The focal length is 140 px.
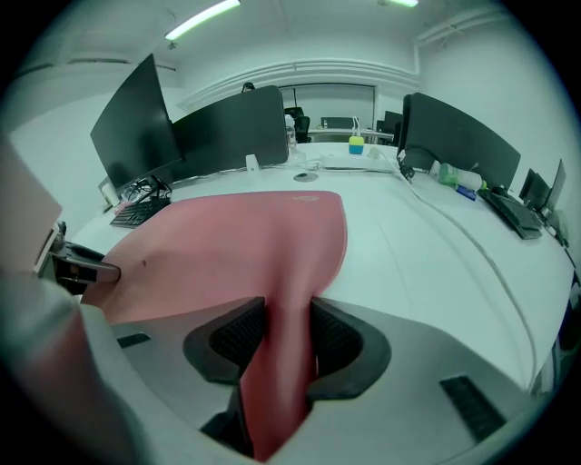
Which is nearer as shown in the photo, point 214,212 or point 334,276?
point 334,276

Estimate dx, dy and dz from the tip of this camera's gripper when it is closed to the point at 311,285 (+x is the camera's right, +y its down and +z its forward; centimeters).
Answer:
(2.9, -0.4, 0.6)

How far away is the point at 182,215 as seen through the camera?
209 millimetres

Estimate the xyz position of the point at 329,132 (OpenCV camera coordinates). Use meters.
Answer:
(0.781, -1.792, 2.155)

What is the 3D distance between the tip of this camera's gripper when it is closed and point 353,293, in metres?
0.075

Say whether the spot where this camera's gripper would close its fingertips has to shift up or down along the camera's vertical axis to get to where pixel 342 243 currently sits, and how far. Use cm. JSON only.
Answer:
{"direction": "up", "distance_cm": 3.7}

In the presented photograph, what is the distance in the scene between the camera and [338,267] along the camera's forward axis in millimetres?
133

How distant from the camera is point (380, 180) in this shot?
304 millimetres

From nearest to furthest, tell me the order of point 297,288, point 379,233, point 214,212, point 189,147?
1. point 297,288
2. point 379,233
3. point 214,212
4. point 189,147

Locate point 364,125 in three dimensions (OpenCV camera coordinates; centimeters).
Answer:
(183.6, -245.0, 252.5)

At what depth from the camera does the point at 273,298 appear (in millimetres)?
108

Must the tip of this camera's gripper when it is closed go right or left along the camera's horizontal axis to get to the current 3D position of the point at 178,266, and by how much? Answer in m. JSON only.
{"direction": "left", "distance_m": 0.122}

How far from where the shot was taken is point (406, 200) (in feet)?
0.753

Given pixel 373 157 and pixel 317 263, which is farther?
pixel 373 157

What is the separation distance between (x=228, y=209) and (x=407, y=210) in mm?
315

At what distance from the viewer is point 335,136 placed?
2.711 m

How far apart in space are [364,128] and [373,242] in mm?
3633

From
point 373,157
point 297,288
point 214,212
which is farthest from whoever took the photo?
point 373,157

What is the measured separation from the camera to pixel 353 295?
0.119 m

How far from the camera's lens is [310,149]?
64.7 centimetres

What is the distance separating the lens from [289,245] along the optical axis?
0.139 meters

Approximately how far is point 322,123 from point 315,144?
8.158 ft

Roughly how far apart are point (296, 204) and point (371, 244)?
0.376ft

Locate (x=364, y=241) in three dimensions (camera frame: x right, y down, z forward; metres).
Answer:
(0.104, 0.015, 0.169)

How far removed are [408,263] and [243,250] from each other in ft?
0.639

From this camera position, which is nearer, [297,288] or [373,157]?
[297,288]

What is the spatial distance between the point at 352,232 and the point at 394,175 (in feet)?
0.995
